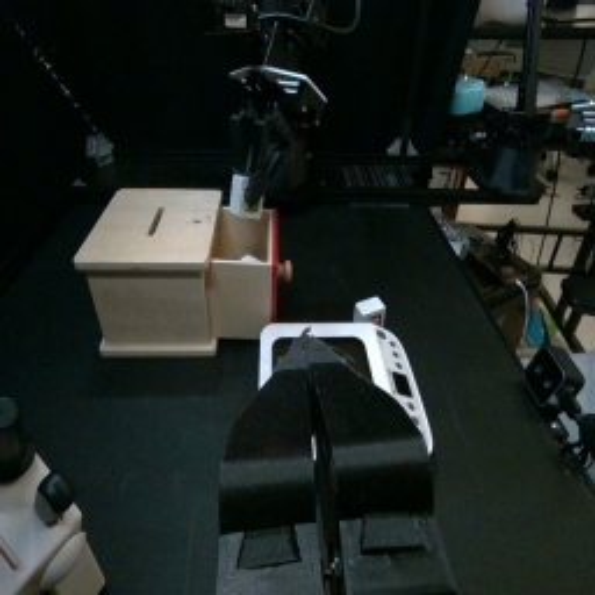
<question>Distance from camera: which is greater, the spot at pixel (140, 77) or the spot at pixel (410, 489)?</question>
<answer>The spot at pixel (140, 77) is the farther one.</answer>
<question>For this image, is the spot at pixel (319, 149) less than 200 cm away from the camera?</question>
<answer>yep</answer>
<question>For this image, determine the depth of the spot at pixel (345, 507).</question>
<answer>That's 6.4 cm.</answer>
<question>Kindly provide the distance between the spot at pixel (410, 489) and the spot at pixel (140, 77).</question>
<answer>It's about 101.8 cm.</answer>
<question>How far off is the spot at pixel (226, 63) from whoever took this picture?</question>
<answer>87.1 cm, roughly.</answer>
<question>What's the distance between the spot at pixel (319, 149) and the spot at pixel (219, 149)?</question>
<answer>They're about 26.4 cm apart.</answer>
